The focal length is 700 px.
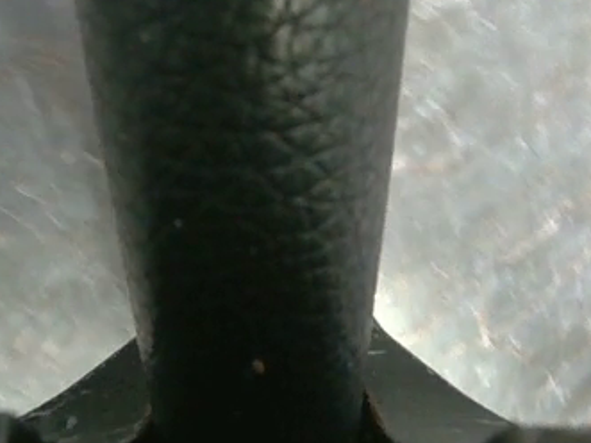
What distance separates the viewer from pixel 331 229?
0.204 ft

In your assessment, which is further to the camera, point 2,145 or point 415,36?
point 415,36

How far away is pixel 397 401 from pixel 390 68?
4.2 cm

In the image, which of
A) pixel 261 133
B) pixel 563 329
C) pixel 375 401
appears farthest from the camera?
pixel 563 329

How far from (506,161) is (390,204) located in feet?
0.20

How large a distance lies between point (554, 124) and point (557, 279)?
88 millimetres

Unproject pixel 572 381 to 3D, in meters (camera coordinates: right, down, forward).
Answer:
(0.157, 0.090, 0.400)

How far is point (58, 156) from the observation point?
0.598ft

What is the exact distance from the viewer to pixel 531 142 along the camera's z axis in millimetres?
294

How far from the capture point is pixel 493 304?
32.5cm

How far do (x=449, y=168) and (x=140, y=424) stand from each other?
21.3cm

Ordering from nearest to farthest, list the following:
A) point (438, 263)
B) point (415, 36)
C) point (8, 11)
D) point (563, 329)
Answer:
point (8, 11), point (415, 36), point (438, 263), point (563, 329)

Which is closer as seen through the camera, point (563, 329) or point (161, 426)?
point (161, 426)

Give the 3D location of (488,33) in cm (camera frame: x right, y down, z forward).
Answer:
(7.0, -6.9, 25.4)

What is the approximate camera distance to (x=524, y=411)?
38.2 cm

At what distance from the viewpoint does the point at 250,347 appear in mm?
65

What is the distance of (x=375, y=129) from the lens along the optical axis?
6.2 cm

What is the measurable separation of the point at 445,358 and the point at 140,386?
0.25 metres

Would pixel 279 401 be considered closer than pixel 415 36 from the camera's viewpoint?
Yes

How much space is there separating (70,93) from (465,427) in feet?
0.46

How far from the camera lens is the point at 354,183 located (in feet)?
0.20

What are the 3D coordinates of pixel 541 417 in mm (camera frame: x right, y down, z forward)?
(138, 109, 396)

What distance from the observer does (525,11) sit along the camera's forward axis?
26.1 cm
